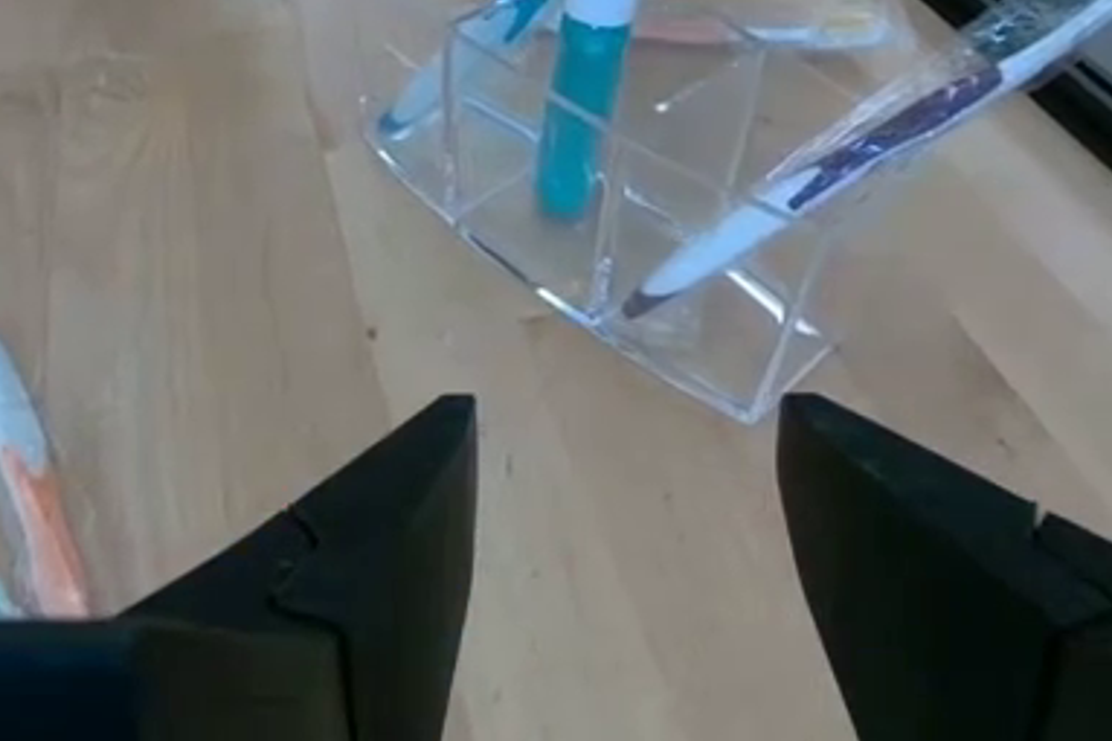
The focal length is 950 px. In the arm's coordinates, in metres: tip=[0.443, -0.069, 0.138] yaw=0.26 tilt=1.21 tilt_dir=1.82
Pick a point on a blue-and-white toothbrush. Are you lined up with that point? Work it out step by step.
Blue-and-white toothbrush: pixel (889, 138)
Spot straight below the gripper: below the image
Gap right in the image ≈ 0.064 m
Gap up in the image ≈ 0.097 m
Image right, in the arm's axes = (cos(yaw), sin(yaw)) = (cos(0.26), sin(0.26)) = (0.966, 0.257)
Image up, in the arm's axes = (-sin(yaw), cos(yaw)) = (-0.257, 0.966)
Move = gap right * image right + gap up * image up = 0.064 * (0.966, 0.257) + 0.097 * (-0.257, 0.966) = (0.037, 0.110) m
Target = tip + move = (0.443, -0.069) + (0.037, 0.110) = (0.480, 0.041) m
Length of the move = sqrt(0.037^2 + 0.110^2) = 0.116 m
Lined up (within 0.02 m)? 0.116 >= 0.02, so no
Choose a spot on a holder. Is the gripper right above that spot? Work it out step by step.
Holder: pixel (721, 106)
Spot straight below the gripper: below the image
Gap right in the image ≈ 0.069 m
Gap up in the image ≈ 0.267 m
Image right, in the arm's axes = (cos(yaw), sin(yaw)) = (cos(0.26), sin(0.26)) = (0.966, 0.257)
Image up, in the arm's axes = (-sin(yaw), cos(yaw)) = (-0.257, 0.966)
Move = gap right * image right + gap up * image up = 0.069 * (0.966, 0.257) + 0.267 * (-0.257, 0.966) = (-0.002, 0.276) m
Target = tip + move = (0.443, -0.069) + (-0.002, 0.276) = (0.441, 0.207) m
Length of the move = sqrt((-0.002)^2 + 0.276^2) = 0.276 m
Lined up (within 0.02 m)? 0.276 >= 0.02, so no
